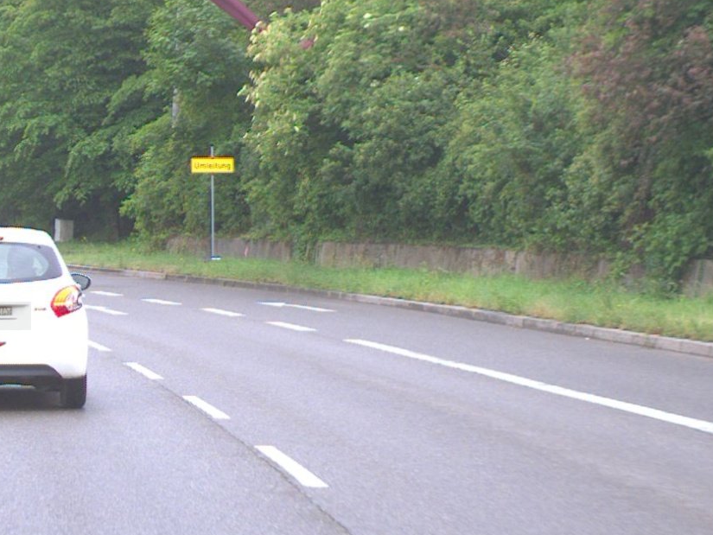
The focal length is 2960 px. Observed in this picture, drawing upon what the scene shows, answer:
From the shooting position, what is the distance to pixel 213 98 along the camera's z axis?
3143 inches

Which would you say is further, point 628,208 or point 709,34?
point 628,208

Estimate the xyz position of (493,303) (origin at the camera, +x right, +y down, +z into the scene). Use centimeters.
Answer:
(213, 56, 4634)

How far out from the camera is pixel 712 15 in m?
40.3

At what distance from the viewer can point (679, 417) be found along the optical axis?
78.0 ft

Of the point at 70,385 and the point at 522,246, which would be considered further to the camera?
the point at 522,246

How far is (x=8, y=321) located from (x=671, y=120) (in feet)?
61.1

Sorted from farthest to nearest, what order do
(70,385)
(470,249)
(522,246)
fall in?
1. (470,249)
2. (522,246)
3. (70,385)

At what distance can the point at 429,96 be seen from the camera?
55301mm

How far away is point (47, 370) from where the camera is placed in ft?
74.2

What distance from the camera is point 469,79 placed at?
55.3 metres

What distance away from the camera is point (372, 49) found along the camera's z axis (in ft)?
190

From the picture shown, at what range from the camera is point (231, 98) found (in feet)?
261

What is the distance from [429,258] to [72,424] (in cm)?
3706

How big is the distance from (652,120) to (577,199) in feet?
28.2

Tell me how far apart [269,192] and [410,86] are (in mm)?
18372

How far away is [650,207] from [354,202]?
2208 centimetres

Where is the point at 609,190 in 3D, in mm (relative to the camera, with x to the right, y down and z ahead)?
(3886, -1180, 45931)

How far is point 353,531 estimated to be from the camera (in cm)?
1473

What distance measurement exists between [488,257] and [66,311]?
32587 millimetres

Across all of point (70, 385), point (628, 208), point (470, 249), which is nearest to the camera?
point (70, 385)

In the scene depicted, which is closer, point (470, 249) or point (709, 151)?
point (709, 151)

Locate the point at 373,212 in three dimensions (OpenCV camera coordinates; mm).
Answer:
(382, -1201, 64552)
